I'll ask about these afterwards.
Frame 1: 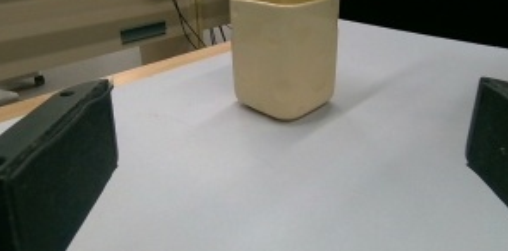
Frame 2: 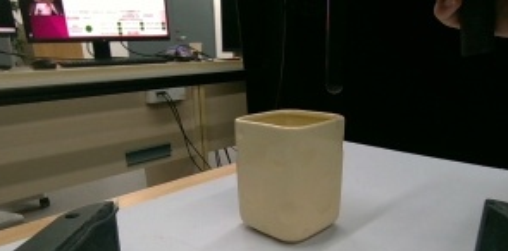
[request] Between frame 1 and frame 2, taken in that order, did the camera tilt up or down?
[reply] up
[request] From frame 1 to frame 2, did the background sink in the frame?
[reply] yes
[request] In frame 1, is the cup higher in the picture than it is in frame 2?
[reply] yes
